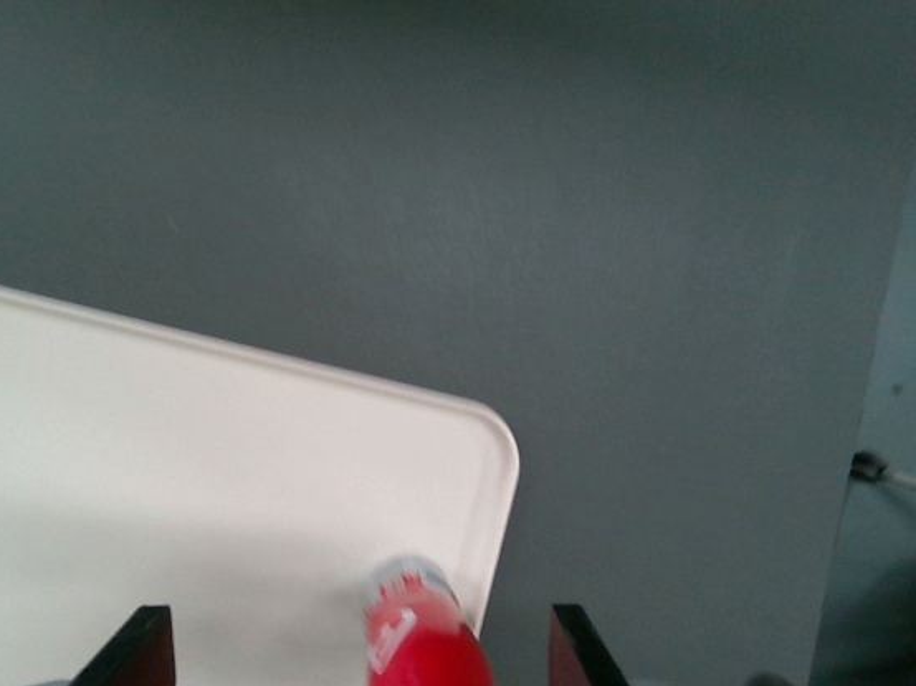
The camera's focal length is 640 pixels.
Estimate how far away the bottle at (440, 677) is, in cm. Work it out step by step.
Real size ≈ 4.6 cm
Opposite edges: (368, 685), (489, 672)
Size in the image = sqrt((489 - 368)^2 + (685 - 672)^2) = 122 px
Distance from the camera = focal length * real size / size in the image = 640 * 4.6 / 122 = 24.1 cm
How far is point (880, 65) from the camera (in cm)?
36.3
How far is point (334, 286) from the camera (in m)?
0.343
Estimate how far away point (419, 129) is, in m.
0.343
